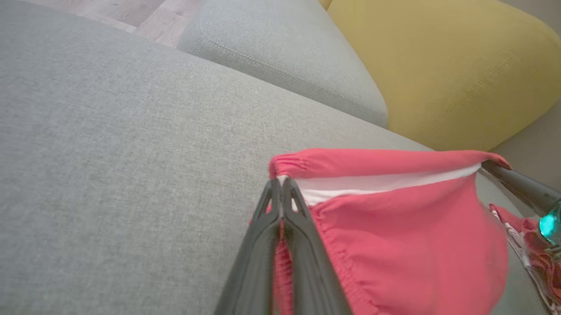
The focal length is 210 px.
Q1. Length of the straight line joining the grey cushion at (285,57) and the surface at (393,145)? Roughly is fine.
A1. The distance from the grey cushion at (285,57) to the surface at (393,145) is 294 millimeters.

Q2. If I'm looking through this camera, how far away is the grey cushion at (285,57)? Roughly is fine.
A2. The grey cushion at (285,57) sits 466 millimeters from the camera.

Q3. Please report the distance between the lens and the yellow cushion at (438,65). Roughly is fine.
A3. Looking through the camera, the yellow cushion at (438,65) is about 550 millimeters away.

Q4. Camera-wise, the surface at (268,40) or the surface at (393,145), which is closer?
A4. Of the surface at (268,40) and the surface at (393,145), the one in front from the camera's view is the surface at (393,145).

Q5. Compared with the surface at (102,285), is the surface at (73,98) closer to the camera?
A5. no

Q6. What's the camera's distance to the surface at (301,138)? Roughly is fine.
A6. The distance from the camera to the surface at (301,138) is 245 millimeters.

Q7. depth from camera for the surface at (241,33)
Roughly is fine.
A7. Measured from the camera, the surface at (241,33) is 440 millimeters away.

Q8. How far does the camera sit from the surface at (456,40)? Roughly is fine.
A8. By my estimate, the surface at (456,40) is 523 millimeters from the camera.

